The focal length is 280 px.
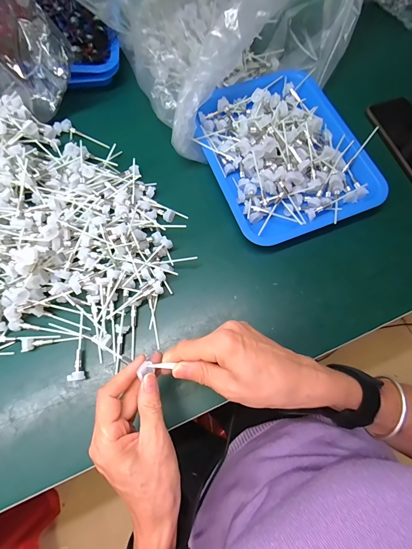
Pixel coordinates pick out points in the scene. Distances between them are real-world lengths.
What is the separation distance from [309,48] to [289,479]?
637 mm

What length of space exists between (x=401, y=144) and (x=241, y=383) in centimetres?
58.1

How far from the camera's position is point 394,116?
534 millimetres

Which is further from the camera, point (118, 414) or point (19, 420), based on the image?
point (19, 420)

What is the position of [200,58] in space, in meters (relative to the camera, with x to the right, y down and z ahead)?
(-0.007, -0.278, 0.367)

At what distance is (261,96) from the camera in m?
0.409

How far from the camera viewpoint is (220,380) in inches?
9.77

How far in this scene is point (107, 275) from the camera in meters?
0.369

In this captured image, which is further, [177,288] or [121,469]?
[177,288]

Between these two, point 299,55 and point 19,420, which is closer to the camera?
point 19,420

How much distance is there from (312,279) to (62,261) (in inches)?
13.23

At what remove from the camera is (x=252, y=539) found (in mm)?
233

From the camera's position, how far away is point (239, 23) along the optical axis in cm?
37.3

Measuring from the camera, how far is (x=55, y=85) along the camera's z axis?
0.451 metres

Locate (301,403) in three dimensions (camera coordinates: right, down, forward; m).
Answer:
(0.078, 0.105, 0.231)

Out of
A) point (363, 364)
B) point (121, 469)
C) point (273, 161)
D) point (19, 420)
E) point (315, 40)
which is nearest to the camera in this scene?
point (121, 469)

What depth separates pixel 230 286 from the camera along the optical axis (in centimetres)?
38.5

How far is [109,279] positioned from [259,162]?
26.4 centimetres

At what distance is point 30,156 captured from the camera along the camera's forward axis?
444 mm

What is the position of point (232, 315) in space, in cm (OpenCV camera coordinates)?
(3.5, 5.4, 37.4)

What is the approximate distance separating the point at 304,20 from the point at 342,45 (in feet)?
0.249

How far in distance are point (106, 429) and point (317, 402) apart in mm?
173

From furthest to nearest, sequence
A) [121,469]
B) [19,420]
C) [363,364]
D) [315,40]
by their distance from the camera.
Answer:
[363,364], [315,40], [19,420], [121,469]
